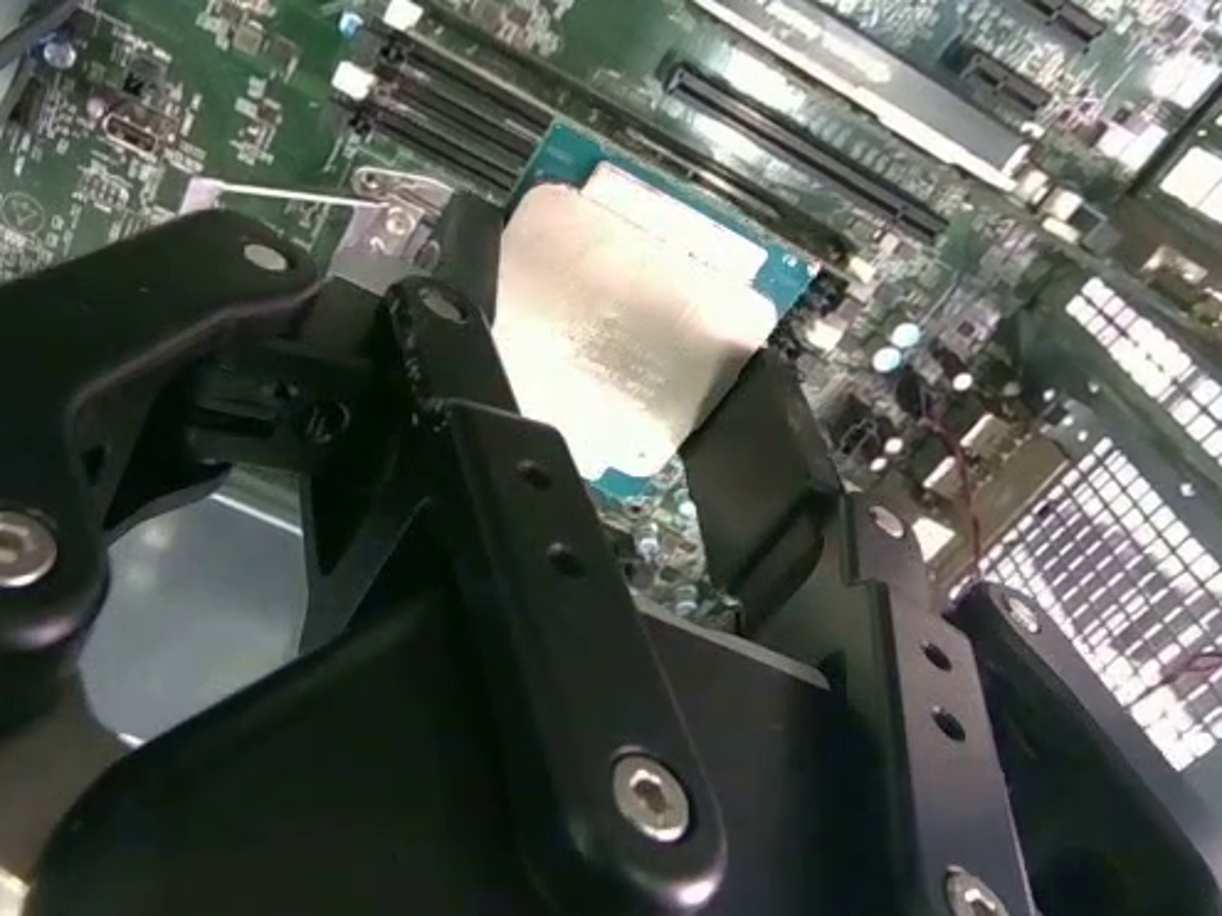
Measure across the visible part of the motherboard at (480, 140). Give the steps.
Real size ≈ 32.3 cm
Edge pixels: (6, 140), (1161, 140)
Size in the image = 1161 - 6 = 1155 px
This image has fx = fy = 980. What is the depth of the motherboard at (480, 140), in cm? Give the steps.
Depth = focal length * real size / size in the image = 980 * 32.3 / 1155 = 27.4 cm
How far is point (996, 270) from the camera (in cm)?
28.9
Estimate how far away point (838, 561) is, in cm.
11.1
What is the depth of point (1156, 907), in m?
0.08
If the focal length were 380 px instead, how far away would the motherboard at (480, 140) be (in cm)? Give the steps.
Depth = focal length * real size / size in the image = 380 * 32.3 / 1155 = 10.6 cm
